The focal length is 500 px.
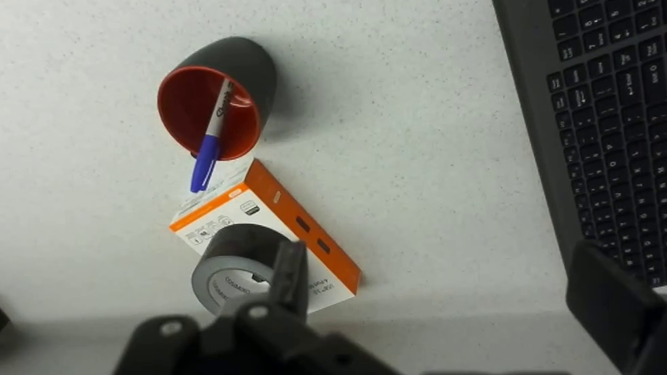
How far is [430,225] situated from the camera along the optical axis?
1.788 ft

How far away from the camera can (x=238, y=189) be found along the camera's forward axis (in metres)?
0.51

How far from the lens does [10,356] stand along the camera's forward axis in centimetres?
84.2

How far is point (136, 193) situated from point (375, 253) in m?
0.29

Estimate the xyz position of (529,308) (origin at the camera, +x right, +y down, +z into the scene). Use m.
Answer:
(0.235, 0.145, 0.593)

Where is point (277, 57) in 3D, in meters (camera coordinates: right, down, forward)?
(-0.051, -0.120, 0.462)

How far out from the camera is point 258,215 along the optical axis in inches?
20.68

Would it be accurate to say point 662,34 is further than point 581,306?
Yes

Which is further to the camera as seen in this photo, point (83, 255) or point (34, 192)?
point (83, 255)

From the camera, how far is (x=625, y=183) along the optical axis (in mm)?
450

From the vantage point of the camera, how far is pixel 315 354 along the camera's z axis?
93 mm

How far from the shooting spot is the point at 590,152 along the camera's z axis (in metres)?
0.44

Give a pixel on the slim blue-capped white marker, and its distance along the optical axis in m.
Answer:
(213,132), 0.430 m

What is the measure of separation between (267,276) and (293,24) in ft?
0.79

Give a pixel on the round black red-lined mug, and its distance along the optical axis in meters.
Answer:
(205, 96), 0.475 meters

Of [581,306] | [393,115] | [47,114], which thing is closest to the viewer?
[581,306]

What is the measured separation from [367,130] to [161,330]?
39.9cm

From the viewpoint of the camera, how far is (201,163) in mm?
426

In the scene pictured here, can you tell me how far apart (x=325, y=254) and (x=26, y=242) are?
17.58 inches
